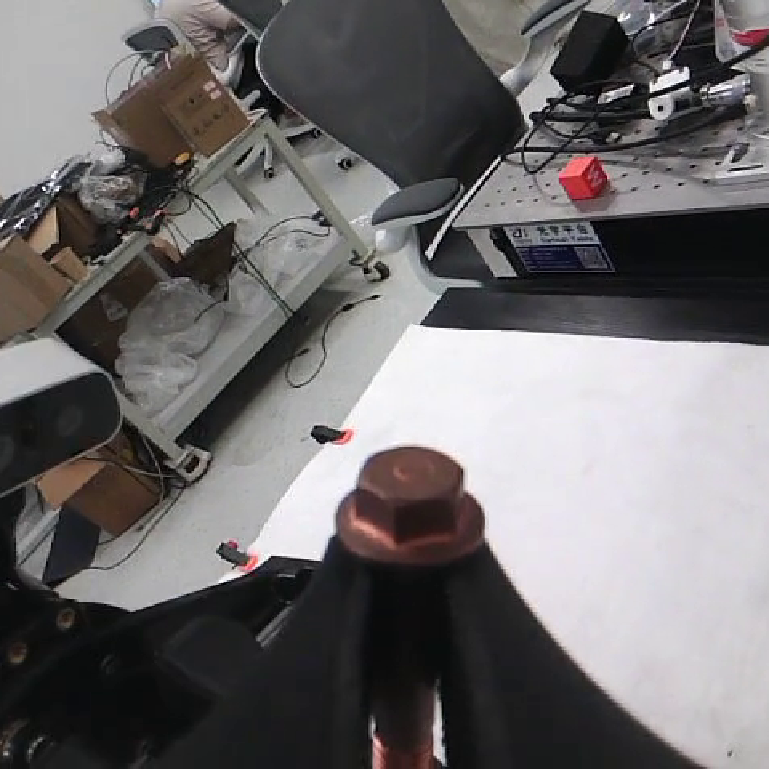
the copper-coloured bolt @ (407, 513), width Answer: 0.019 m.
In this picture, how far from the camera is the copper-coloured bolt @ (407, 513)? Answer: 0.097 m.
